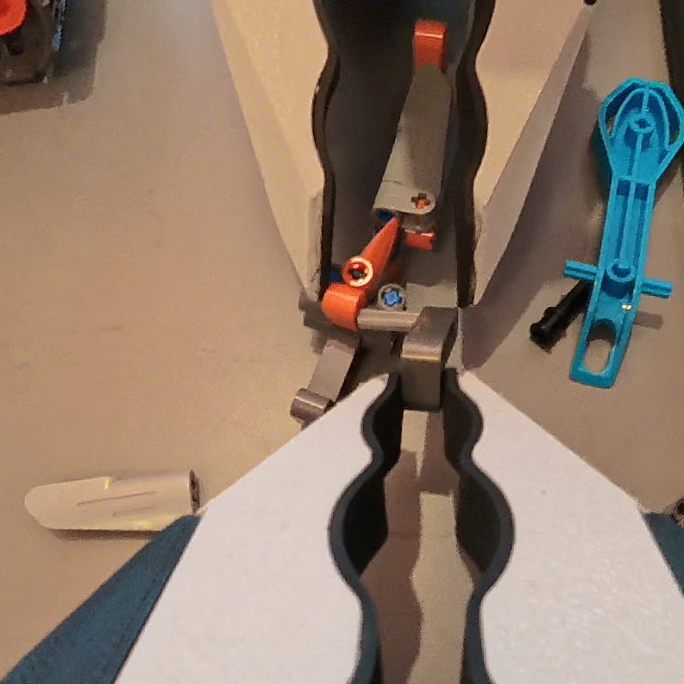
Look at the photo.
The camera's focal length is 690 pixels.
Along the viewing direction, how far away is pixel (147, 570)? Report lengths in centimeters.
8.6 centimeters.

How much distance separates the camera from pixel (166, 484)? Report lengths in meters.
0.168 meters.

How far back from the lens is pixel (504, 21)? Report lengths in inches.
5.8 inches.

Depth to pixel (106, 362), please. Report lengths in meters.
0.194 meters.

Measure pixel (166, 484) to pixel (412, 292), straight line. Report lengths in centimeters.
8.2 centimeters.

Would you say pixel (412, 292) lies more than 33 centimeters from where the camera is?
No.

